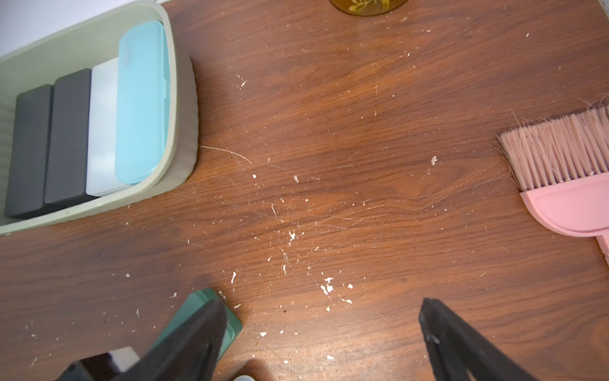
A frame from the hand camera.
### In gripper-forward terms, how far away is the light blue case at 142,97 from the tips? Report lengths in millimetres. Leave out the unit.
246

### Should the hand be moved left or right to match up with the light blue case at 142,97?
left

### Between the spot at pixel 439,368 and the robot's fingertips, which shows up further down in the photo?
the spot at pixel 439,368

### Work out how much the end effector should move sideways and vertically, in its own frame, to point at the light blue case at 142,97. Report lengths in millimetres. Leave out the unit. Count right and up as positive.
(-231, 66)

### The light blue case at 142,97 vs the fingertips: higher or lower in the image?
higher

